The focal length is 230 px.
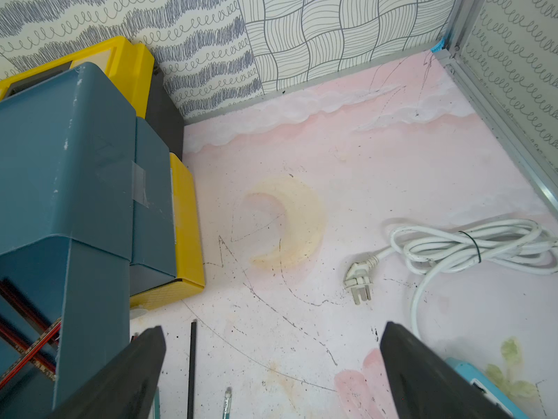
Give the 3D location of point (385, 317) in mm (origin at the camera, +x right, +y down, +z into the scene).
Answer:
(130, 124, 296)

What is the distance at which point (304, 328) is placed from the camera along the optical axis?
308mm

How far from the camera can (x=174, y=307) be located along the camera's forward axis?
353mm

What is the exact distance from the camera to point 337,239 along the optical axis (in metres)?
0.35

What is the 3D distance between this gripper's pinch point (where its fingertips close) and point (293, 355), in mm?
237

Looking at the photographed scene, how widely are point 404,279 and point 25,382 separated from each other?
1.297 ft

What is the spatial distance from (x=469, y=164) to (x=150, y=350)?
439 mm

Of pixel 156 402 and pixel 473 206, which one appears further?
pixel 473 206

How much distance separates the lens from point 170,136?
43.3cm

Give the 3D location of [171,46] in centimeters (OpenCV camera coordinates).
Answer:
(-19.7, -27.8, 41.6)

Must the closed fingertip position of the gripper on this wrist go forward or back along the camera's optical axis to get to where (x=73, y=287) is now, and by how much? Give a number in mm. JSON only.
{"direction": "forward", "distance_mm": 59}

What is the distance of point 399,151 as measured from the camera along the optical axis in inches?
15.23

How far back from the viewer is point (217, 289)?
1.155ft

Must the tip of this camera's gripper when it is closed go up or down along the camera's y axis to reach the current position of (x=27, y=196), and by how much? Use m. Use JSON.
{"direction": "up", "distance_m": 0.058}

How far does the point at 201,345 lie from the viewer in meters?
0.32

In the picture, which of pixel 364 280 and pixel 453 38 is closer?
pixel 364 280

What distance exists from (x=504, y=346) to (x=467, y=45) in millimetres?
510

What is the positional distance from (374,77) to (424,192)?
0.25 meters

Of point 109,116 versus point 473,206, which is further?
point 473,206

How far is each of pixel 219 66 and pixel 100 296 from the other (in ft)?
1.43

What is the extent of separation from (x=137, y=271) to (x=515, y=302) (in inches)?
16.36

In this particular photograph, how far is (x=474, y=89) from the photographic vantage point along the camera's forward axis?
1.402 feet

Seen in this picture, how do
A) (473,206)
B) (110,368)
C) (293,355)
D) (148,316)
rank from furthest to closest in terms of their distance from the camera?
(148,316)
(473,206)
(293,355)
(110,368)

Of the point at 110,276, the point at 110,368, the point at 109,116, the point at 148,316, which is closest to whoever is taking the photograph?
the point at 110,368

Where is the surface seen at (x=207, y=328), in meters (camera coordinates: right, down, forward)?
(-0.102, 0.157, 0.332)

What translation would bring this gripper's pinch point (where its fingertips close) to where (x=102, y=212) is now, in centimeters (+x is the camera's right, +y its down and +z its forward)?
(-14.9, -4.7, 10.0)

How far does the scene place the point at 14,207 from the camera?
0.18 meters
